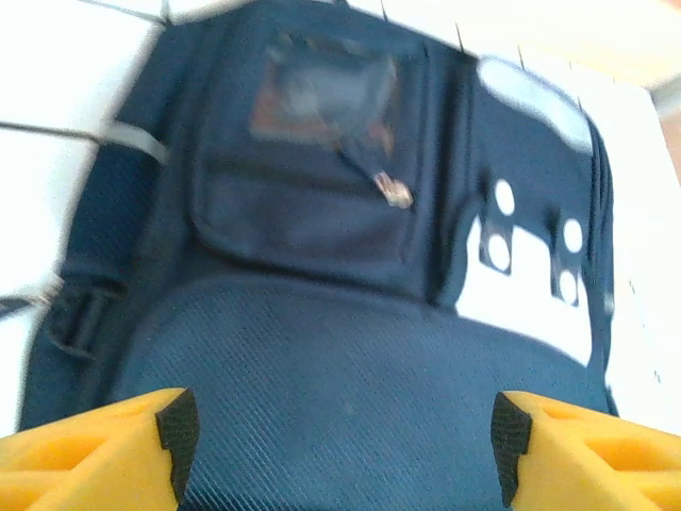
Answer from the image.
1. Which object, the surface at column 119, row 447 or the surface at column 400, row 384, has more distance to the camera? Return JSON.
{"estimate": "surface at column 400, row 384"}
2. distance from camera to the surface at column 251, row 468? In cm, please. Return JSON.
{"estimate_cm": 15.8}
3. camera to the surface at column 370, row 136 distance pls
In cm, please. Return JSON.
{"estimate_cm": 22.6}
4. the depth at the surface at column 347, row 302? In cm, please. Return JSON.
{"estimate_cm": 18.6}
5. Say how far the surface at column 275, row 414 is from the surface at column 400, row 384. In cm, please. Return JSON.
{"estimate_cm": 5.5}
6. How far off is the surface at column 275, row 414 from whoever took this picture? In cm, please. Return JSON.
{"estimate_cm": 16.8}
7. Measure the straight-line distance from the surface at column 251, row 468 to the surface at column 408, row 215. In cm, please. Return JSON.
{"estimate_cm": 13.3}
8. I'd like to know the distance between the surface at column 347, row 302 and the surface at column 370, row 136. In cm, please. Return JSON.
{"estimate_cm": 9.5}
